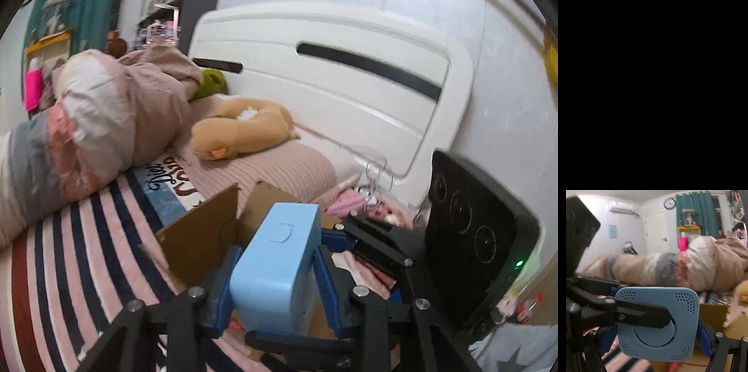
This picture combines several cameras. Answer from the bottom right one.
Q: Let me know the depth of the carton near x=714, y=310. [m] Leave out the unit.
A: 0.21
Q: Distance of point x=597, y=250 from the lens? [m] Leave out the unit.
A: 2.16
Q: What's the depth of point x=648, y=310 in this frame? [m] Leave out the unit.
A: 0.07
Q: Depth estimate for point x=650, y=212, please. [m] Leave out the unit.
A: 3.03
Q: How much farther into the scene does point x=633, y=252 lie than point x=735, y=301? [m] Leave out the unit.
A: 2.17
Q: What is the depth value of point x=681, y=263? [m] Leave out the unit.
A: 0.64
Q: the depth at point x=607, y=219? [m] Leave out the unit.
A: 2.21
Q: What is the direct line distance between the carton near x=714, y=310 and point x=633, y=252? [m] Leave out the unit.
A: 2.63
